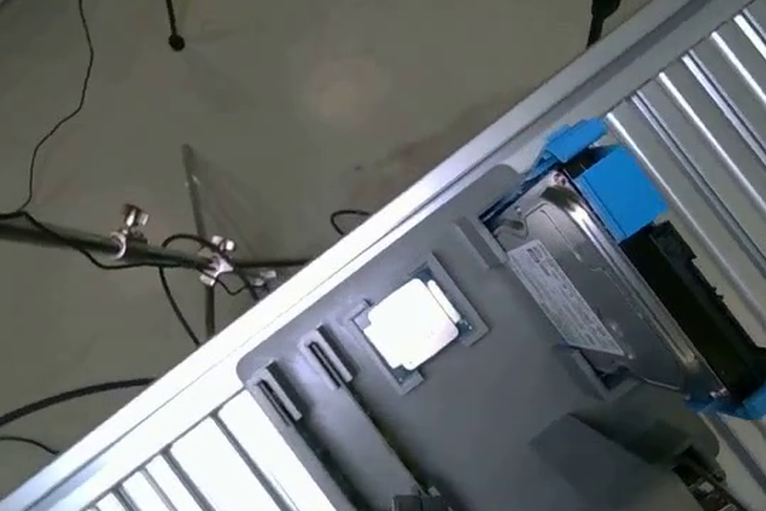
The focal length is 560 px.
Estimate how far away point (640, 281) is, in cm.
18.6
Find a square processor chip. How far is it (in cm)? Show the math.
Position in the image: (411, 323)
Opposite edges: (378, 351), (449, 299)
Size in the image = sqrt((449 - 378)^2 + (351 - 299)^2) = 88 px
Physical size ≈ 5.1 cm
Depth = focal length * physical size / size in the image = 560 * 5.1 / 88 = 32.5 cm
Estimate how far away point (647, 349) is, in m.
0.209
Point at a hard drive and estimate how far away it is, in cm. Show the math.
Position in the image: (589, 311)
Opposite edges: (518, 198), (658, 385)
Size in the image = sqrt((658 - 518)^2 + (385 - 198)^2) = 234 px
Physical size ≈ 9.5 cm
Depth = focal length * physical size / size in the image = 560 * 9.5 / 234 = 22.7 cm
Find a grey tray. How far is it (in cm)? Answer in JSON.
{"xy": [518, 424], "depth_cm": 33.2}
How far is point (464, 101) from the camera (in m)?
1.197
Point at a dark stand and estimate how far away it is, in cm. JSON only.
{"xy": [20, 228], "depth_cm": 36.2}
